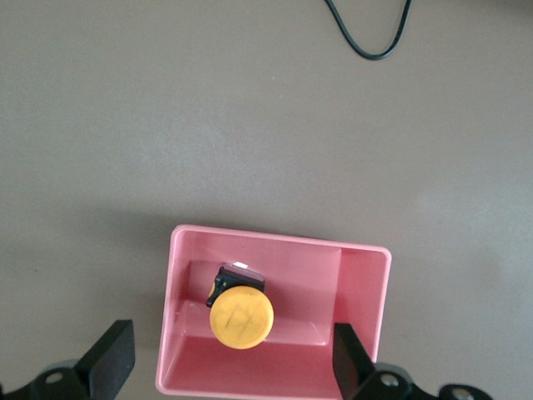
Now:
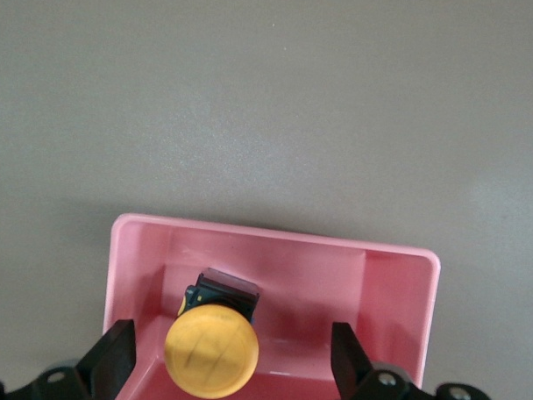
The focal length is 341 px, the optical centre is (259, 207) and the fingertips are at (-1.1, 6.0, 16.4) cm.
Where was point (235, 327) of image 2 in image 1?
[259, 300]
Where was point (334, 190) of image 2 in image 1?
[318, 203]
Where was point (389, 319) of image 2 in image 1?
[357, 298]
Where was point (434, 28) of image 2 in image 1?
[390, 83]
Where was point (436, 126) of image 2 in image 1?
[392, 156]
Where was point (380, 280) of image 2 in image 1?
[351, 269]
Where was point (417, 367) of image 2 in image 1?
[375, 333]
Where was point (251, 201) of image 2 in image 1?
[256, 211]
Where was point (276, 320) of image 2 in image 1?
[276, 300]
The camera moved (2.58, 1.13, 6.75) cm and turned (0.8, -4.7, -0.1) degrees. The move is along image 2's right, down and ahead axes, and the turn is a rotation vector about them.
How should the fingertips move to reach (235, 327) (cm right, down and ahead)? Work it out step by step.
In image 1: (259, 300)
Lens distortion: small
Without the rotation = (259, 300) rotated by (-0.8, 4.7, 0.1) degrees = (287, 305)
Disparity in x = 287 - 235 = 52 px
Pixels from centre = 287 - 259 = 28 px
Depth = (focal length * move right - pixels from centre * move ahead) / disparity = (341 * 2.58 - 28 * 6.75) / 52 = (879.78 - 189) / 52 = 690.78 / 52 = 13.3 cm
Right of the camera = (x - centre x) * depth / focal length = (235 - 259) * 13.3 / 341 = -0.9 cm
Down from the camera = (y - centre y) * depth / focal length = (327 - 207) * 13.3 / 341 = 4.7 cm
Offset = (right, down, depth) - fingertips = (-0.9, 4.7, 13.3) - (-1.1, 6.0, 16.4) = (0.2, -1.3, -3.1) cm
Between the fingers? maybe
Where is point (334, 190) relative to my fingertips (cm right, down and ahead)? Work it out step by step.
In image 1: (318, 203)
Lens distortion: small
Without the rotation = (318, 203) rotated by (-0.8, 4.7, 0.1) degrees = (347, 208)
Disparity in y = 208 - 190 = 18 px
Pixels from centre = 208 - 207 = 1 px
Depth = (focal length * move down - pixels from centre * move ahead) / disparity = (341 * 1.13 - 1 * 6.75) / 18 = (385.33 - 6.75) / 18 = 378.58 / 18 = 21.0 cm
Right of the camera = (x - centre x) * depth / focal length = (334 - 259) * 21.0 / 341 = 4.6 cm
Down from the camera = (y - centre y) * depth / focal length = (190 - 207) * 21.0 / 341 = -1.0 cm
Offset = (right, down, depth) - fingertips = (4.6, -1.0, 21.0) - (-1.1, 6.0, 16.4) = (5.7, -7.0, 4.6) cm
Between the fingers? no
